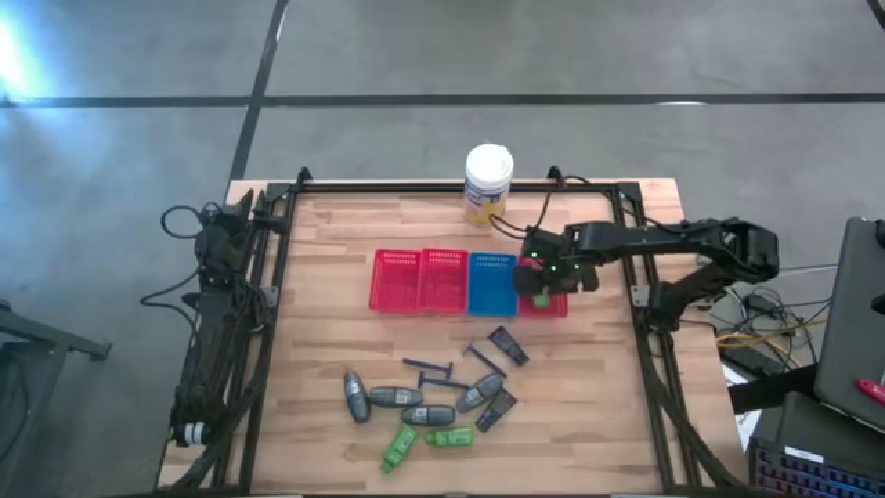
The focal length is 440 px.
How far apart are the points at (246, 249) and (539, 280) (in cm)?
61.9
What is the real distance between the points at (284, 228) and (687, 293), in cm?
81.8
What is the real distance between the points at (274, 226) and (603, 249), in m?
0.657
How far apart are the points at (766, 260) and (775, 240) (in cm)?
4.4
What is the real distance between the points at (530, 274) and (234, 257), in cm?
59.7
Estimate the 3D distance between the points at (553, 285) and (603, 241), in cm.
18.5
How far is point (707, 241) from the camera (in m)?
0.669
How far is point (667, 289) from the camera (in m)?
0.892
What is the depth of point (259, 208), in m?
0.961
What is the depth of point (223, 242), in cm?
82.1
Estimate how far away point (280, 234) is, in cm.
95.7
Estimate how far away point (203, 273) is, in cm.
86.4
